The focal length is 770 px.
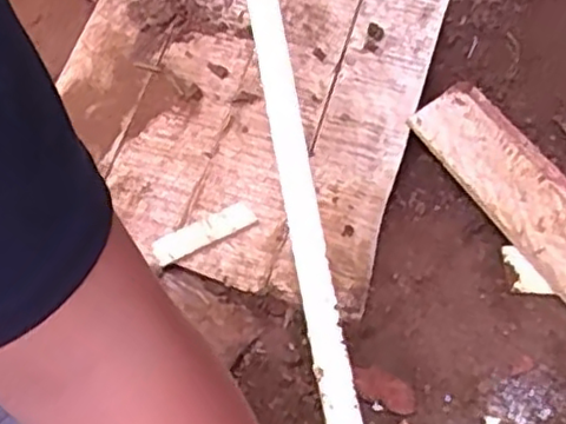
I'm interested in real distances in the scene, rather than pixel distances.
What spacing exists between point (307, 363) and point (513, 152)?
28.1cm

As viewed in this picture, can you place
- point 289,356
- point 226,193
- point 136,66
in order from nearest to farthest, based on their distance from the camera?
1. point 289,356
2. point 226,193
3. point 136,66

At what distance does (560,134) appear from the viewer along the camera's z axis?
791 mm

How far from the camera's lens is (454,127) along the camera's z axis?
765 mm

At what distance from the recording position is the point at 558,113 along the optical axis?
798 mm

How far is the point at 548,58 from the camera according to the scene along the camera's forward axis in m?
0.82

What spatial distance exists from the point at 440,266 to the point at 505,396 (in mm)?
133

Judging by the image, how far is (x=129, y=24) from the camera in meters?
0.83

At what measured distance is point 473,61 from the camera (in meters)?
0.82

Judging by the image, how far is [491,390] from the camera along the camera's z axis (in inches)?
25.28

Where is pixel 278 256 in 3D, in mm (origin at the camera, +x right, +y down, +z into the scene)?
(-4, 40, 700)

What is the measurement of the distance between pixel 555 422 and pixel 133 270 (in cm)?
44.1

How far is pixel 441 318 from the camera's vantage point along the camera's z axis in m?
0.69

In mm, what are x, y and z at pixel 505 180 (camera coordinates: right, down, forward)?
(205, -29, 726)

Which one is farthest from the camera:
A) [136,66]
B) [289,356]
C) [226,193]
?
[136,66]

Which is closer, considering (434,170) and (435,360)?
(435,360)

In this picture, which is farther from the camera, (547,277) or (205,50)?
(205,50)

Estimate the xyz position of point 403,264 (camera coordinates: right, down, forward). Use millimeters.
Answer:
(111, 48, 715)

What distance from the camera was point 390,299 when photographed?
27.71 inches

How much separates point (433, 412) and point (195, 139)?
33.9cm

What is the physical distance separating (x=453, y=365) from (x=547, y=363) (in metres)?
0.08

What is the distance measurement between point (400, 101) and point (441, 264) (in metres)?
0.18
